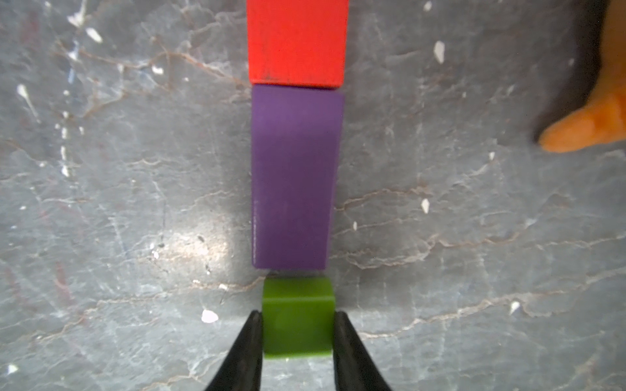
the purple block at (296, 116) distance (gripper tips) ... 3.1 inches
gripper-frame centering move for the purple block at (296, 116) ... 0.1 inches to the left, 3.1 inches up
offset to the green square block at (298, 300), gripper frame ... 0.1 inches to the left, 0.5 inches up, 0.0 inches back
